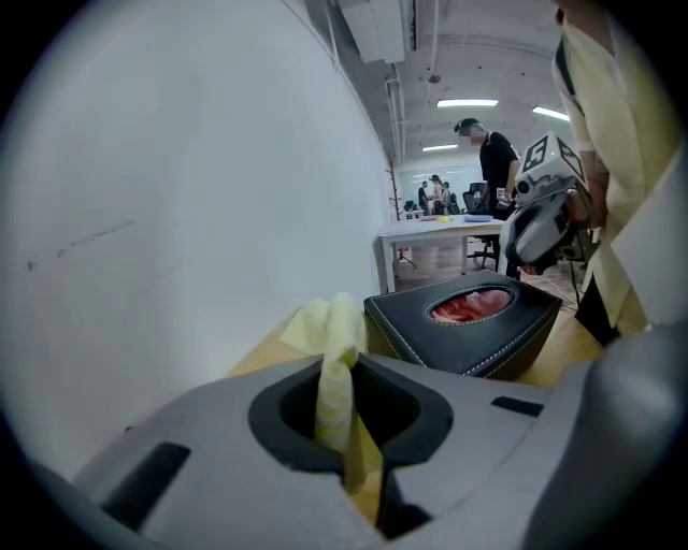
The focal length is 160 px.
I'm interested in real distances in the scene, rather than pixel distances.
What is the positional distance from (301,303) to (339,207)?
428 millimetres

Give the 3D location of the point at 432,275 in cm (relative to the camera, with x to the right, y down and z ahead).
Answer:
(119.6, 0.5, 200.6)

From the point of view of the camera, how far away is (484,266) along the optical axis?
187.1 centimetres

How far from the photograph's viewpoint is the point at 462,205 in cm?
364.9

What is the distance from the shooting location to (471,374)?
0.069 metres

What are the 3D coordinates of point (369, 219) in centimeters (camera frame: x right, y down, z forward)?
(18.5, -39.3, 110.4)

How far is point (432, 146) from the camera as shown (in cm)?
339.9

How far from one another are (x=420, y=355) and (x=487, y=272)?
0.623ft

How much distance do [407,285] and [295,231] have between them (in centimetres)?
179.5

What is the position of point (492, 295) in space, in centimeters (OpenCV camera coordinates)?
(16.7, 2.3, 14.2)

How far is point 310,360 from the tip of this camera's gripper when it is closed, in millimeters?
33

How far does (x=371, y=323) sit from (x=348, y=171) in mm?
857

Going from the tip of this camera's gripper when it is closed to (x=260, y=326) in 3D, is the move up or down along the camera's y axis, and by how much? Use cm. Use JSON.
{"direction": "down", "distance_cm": 3.6}

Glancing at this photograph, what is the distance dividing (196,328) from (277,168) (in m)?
0.344

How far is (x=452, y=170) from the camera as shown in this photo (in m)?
3.535

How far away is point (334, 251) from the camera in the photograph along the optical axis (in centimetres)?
56.8

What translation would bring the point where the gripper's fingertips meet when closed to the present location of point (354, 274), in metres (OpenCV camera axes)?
(0.044, -0.057, 0.640)

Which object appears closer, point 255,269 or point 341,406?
point 341,406

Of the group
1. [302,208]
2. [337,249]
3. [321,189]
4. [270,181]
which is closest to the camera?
[270,181]

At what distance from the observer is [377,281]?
4.202 ft

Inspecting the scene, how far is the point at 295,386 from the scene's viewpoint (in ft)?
0.208

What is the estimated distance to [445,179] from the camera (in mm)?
3700

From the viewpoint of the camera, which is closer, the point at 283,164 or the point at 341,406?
the point at 341,406

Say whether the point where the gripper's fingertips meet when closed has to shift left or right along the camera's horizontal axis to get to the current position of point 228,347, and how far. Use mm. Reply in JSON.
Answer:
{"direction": "left", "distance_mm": 177}

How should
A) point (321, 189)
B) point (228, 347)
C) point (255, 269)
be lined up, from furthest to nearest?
point (321, 189), point (255, 269), point (228, 347)

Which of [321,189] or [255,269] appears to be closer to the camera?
[255,269]

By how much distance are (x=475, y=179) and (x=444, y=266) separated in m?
3.527
